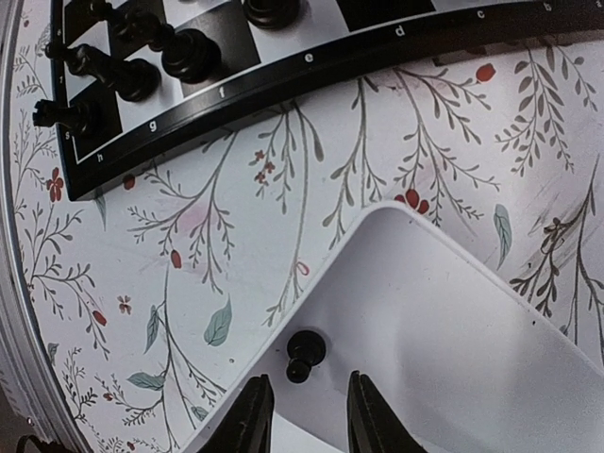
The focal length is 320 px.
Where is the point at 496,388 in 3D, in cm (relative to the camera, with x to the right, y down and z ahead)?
(8.7, 7.4, 11.4)

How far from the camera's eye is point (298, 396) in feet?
0.428

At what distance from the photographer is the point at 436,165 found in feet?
0.361

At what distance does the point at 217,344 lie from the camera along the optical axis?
5.38 inches

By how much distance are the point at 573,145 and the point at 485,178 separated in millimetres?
46

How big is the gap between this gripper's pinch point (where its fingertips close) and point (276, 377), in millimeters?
42

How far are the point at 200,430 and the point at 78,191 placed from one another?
0.462 ft

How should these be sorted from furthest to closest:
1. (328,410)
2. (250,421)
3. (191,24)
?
(328,410), (191,24), (250,421)

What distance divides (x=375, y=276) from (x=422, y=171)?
0.043m

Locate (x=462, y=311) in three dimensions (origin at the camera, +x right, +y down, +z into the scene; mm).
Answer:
(63, 35, 114)

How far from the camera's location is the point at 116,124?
4.48 inches

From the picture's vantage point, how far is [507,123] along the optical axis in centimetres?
10.2

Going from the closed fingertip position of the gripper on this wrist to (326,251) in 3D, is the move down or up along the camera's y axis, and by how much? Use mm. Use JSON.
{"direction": "up", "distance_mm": 42}

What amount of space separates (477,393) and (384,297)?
0.066 metres

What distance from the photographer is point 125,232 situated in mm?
138

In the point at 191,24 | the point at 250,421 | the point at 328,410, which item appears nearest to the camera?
the point at 250,421

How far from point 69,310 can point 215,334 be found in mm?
105

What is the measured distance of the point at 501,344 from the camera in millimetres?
113

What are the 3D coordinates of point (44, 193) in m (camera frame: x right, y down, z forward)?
(-0.154, -0.018, 0.148)

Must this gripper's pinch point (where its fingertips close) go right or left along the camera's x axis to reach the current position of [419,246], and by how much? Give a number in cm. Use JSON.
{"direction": "right", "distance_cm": 4.2}

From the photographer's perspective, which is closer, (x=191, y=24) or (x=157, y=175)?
(x=191, y=24)

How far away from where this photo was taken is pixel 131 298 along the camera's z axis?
0.470ft

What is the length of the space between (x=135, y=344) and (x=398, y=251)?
0.458ft

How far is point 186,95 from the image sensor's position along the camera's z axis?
106mm

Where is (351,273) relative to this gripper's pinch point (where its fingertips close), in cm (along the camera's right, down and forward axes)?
(1.7, -3.4, 2.8)

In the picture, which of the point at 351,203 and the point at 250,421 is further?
the point at 351,203

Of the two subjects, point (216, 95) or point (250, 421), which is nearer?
point (250, 421)
